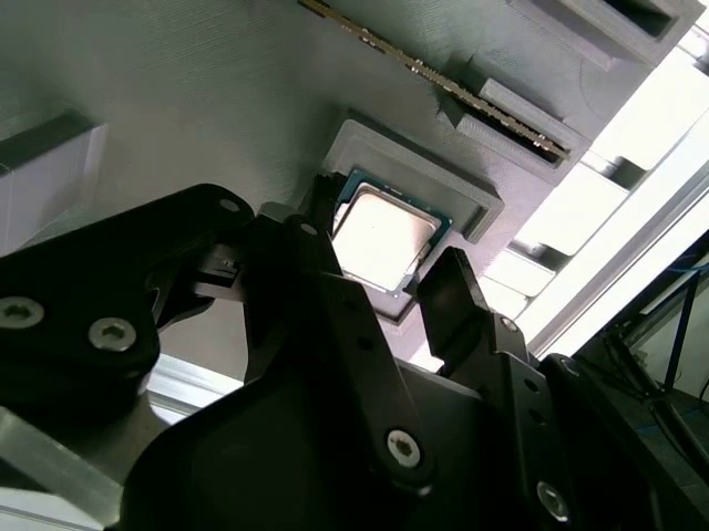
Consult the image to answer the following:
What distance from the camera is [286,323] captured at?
9.3cm

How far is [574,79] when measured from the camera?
128mm

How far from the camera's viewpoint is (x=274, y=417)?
0.221 ft

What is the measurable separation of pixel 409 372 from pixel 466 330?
41 mm

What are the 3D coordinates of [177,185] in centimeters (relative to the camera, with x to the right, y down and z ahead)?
(-6.1, -2.7, 15.1)

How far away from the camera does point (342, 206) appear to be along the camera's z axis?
140mm

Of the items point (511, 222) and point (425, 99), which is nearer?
point (425, 99)

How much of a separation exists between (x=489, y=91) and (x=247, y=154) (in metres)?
0.078

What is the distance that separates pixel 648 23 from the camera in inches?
4.04

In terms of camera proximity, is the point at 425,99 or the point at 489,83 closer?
the point at 489,83

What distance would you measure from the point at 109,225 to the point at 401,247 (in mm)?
90

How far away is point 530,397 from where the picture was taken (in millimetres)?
87

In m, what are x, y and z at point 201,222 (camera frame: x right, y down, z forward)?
(-0.034, -0.009, 0.096)

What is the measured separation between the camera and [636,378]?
0.988 metres

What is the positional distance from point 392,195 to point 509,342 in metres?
0.057

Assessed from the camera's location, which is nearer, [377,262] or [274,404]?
[274,404]

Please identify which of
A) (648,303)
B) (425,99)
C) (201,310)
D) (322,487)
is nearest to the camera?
(322,487)

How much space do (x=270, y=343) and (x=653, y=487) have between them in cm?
8.0

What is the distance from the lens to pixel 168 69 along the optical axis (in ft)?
0.429

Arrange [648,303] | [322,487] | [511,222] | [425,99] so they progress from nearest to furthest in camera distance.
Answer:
1. [322,487]
2. [425,99]
3. [511,222]
4. [648,303]

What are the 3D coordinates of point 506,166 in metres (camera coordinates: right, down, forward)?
(0.050, -0.032, 0.143)

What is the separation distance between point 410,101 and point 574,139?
48 mm

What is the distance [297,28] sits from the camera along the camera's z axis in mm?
123
